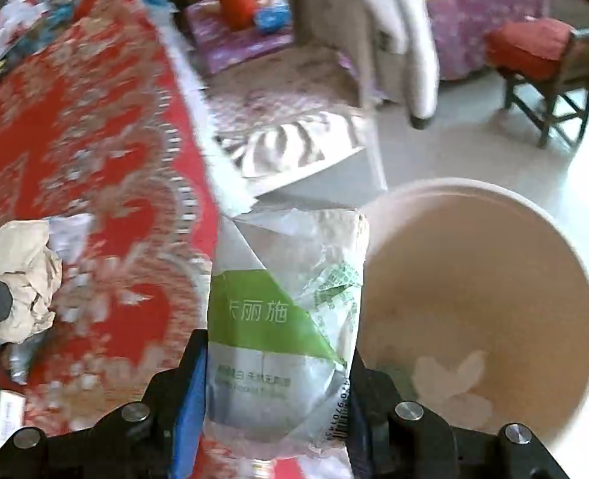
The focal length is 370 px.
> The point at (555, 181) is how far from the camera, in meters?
Roughly 1.050 meters.
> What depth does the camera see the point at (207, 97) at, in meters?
Roughly 0.915 meters from the viewpoint.
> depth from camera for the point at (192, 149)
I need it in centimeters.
It's 38.7 centimeters away.
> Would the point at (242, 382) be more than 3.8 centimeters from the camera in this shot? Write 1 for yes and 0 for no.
1
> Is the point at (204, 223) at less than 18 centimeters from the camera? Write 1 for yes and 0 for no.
0
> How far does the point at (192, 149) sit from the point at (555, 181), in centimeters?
Looks like 122.5 centimeters.
